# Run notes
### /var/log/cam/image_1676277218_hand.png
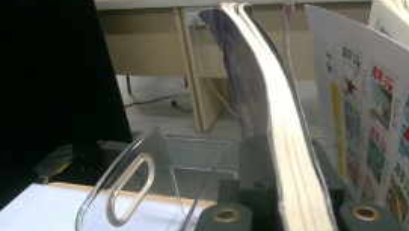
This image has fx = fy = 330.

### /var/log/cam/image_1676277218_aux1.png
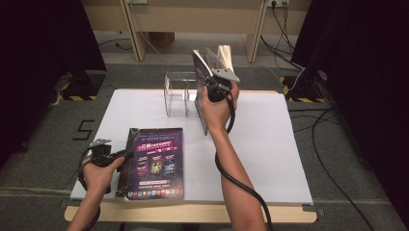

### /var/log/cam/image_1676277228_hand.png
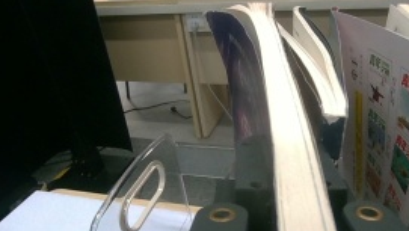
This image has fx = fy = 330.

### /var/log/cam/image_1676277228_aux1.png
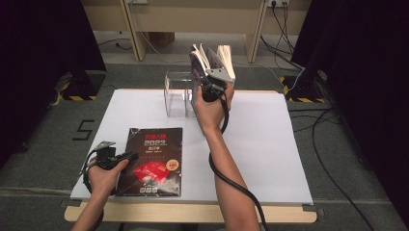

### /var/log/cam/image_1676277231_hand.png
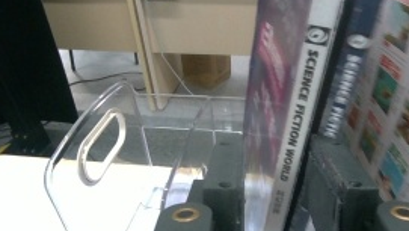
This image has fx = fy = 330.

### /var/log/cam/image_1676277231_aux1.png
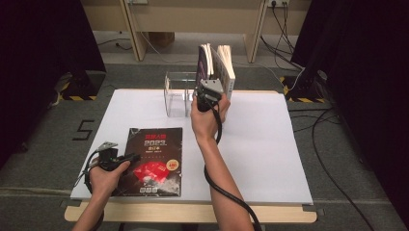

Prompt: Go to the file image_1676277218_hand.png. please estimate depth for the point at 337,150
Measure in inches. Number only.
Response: 9.5

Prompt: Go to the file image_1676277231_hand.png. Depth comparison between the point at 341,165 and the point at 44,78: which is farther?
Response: point at 44,78

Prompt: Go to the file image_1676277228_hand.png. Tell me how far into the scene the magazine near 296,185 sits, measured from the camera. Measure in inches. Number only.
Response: 2.8

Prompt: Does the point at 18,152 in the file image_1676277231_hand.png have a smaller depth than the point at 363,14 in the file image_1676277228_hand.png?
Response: nope

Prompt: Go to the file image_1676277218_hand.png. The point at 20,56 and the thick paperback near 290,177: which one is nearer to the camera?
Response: thick paperback near 290,177

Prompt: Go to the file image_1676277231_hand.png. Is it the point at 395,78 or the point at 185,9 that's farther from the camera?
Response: point at 185,9

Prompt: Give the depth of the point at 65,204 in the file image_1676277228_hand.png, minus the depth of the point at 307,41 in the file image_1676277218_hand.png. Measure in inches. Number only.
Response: -33.9

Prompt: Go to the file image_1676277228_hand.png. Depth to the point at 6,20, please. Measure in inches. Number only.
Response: 52.0

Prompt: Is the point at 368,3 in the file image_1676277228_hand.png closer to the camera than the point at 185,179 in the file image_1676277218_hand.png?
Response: nope

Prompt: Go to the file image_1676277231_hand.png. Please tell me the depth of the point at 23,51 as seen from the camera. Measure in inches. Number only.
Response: 52.6

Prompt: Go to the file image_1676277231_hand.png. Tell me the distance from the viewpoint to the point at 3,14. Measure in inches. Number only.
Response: 49.7

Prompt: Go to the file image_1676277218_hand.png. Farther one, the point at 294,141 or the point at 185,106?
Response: point at 185,106

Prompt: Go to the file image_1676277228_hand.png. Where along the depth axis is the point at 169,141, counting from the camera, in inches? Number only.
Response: 13.8

